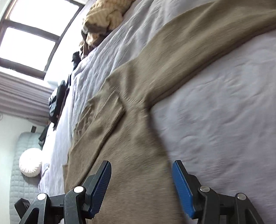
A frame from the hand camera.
1. How far off is the round white cushion at (30, 162) from whoever took this picture in millimeters?
I'd say 1049mm.
2. Distance of the spot at (233, 67) from the lens in millimeters?
99mm from the camera.
3. how far is it the sweater at (135, 177) to the round white cushion at (30, 162)
Report lengths in millimeters.
The distance is about 1564mm.
4. Which sits closer to the camera, the spot at (216, 99) or the sweater at (135, 177), in this frame?
The nearer one is the spot at (216, 99).
5. Would you say the bed cover at (241, 116) sits under 44mm away from the camera?
No
6. Work out how far the spot at (136, 114) is from the camera's viewpoint. Report lengths in millimeters.
Approximately 214mm.
